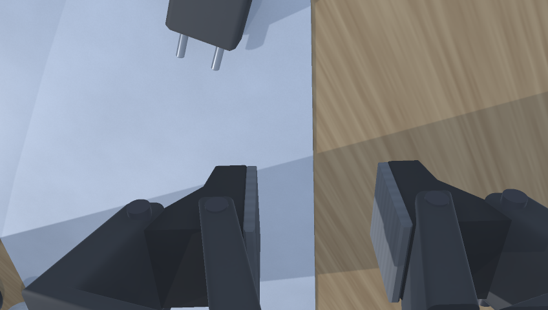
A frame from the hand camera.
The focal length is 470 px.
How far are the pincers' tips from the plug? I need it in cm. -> roughly 13.4 centimetres
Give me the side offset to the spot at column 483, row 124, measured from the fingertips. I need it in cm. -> right: 10.2 centimetres
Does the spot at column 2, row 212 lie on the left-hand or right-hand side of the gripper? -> left
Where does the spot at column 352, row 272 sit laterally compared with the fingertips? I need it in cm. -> right: 4.6 centimetres
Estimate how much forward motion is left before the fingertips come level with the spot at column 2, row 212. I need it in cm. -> roughly 18.4 centimetres
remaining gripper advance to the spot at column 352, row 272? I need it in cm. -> roughly 13.9 centimetres
